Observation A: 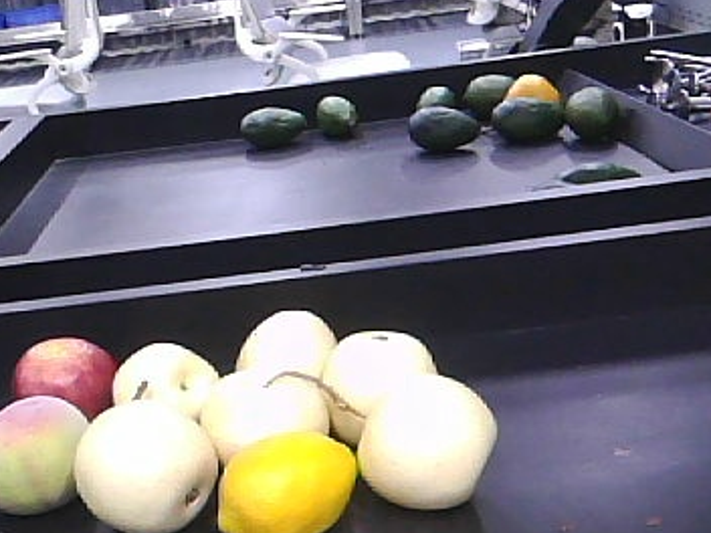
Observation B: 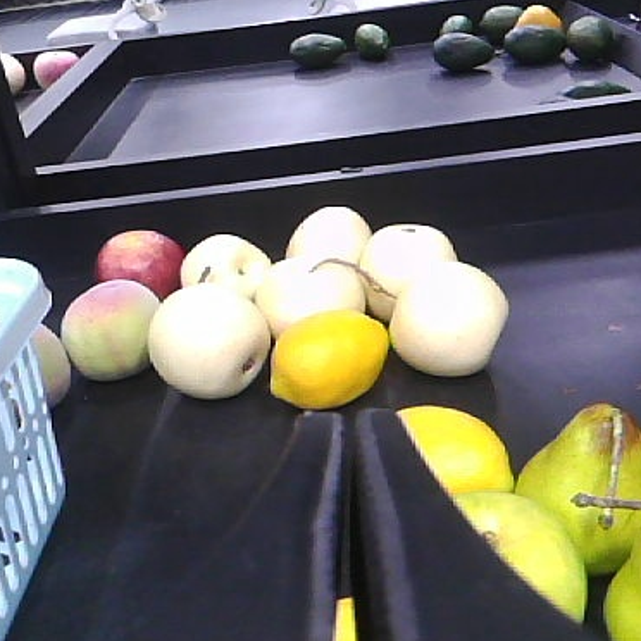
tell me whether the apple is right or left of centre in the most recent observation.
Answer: Left
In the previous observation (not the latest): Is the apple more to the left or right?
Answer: Left
